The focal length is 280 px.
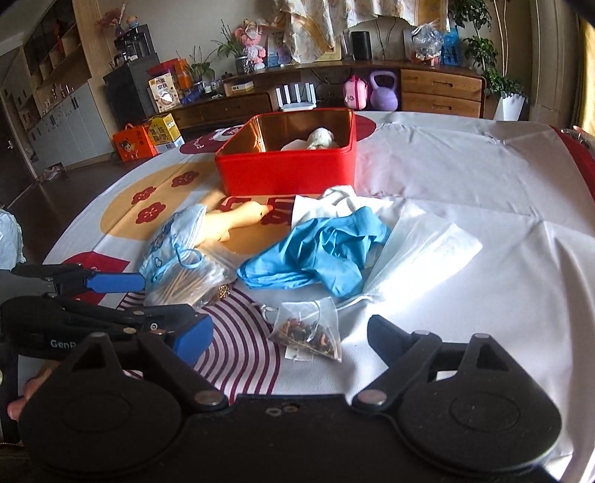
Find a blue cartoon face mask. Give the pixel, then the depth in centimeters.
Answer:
[174, 237], 26.7 centimeters

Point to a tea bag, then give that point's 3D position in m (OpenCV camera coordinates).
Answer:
(308, 329), at (0.012, 0.054, 0.191)

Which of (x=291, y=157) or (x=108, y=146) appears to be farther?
(x=108, y=146)

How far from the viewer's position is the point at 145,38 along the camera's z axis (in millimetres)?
1674

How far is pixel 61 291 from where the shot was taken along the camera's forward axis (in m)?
0.156

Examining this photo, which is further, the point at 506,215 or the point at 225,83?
the point at 225,83

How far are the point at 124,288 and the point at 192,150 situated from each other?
0.446m

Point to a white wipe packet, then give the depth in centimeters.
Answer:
(427, 248), 22.4 centimeters

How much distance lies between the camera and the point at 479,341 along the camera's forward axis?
7.6 centimetres

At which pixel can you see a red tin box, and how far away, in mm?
[286, 172], 334 mm

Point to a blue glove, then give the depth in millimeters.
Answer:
[320, 252], 210 millimeters

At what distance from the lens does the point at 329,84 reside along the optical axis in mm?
1722

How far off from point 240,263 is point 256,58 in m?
2.012

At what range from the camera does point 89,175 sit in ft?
7.668

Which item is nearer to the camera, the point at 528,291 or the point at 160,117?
the point at 528,291

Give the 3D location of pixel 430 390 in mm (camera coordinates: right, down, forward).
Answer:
(33, 33, 54)

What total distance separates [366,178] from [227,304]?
247mm

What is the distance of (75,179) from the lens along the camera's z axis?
97.97 inches

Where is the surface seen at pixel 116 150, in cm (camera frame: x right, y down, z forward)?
(-183.8, -108.1, 235.1)

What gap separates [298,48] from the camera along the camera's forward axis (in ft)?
4.897

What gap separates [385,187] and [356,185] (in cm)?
3.9

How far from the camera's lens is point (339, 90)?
5.653 feet
